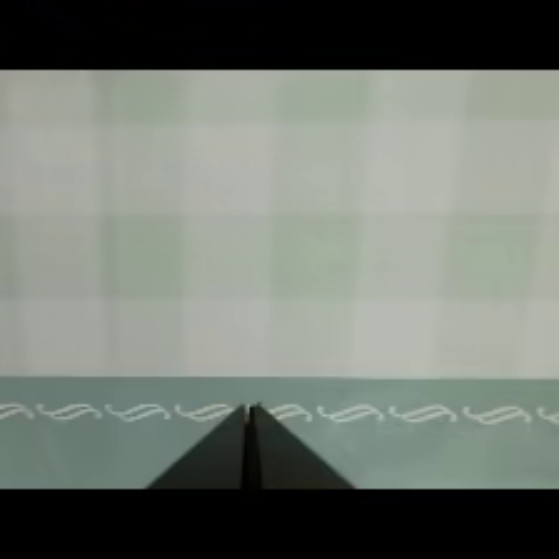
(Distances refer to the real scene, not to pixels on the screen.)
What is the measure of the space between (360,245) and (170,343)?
0.103 meters

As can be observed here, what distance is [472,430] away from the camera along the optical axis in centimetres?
29.0

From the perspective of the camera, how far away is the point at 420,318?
10.76 inches

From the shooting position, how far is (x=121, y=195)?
0.870 ft

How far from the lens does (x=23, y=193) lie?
0.268m

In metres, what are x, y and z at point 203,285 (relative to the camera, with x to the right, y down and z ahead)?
(-0.019, -0.012, 0.275)

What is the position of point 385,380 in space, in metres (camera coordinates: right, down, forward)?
(0.071, 0.035, 0.285)

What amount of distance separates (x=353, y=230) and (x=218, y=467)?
0.155 meters

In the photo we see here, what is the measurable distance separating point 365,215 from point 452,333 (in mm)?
71

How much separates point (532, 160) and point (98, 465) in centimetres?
25.7

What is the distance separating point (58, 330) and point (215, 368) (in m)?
0.080

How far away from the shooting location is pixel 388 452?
0.293m

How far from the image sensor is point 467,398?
0.286 meters

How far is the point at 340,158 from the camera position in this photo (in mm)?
257

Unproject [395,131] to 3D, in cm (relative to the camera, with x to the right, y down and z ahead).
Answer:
(6.7, -7.9, 25.2)

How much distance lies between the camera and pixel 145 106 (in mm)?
254

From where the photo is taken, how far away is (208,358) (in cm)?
28.5

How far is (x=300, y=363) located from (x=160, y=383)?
2.83 inches
